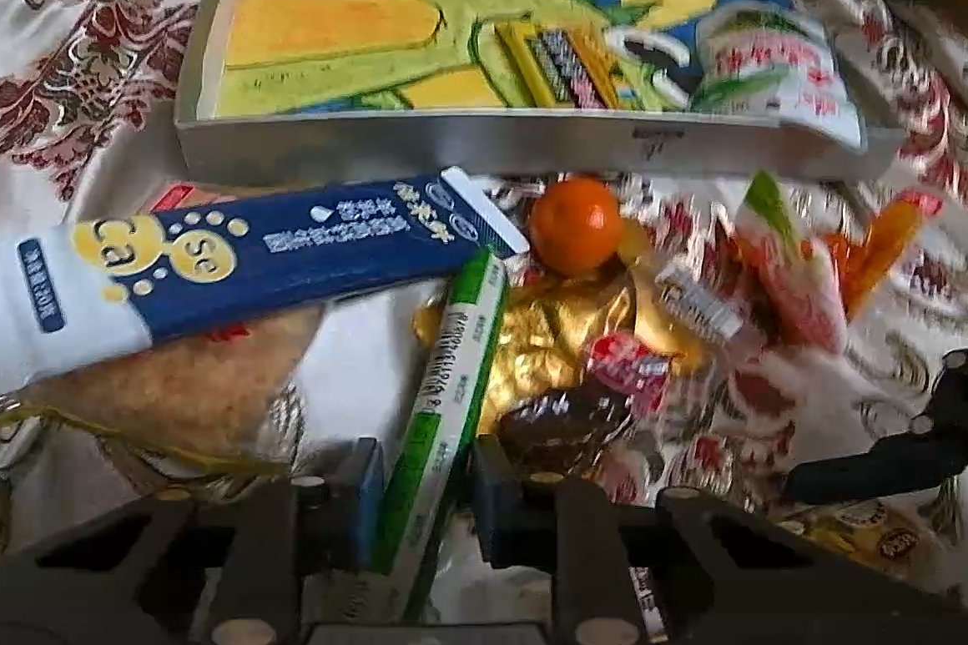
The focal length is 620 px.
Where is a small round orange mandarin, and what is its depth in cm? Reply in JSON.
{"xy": [574, 224], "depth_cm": 20.8}
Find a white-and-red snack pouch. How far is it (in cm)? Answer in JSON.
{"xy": [781, 68], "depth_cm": 25.0}
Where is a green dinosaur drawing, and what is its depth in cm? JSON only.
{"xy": [368, 62], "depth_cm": 28.6}
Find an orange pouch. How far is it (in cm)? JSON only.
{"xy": [877, 247], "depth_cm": 22.1}
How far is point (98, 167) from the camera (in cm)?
19.5
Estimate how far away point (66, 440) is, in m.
0.144
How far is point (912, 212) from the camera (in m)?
0.211
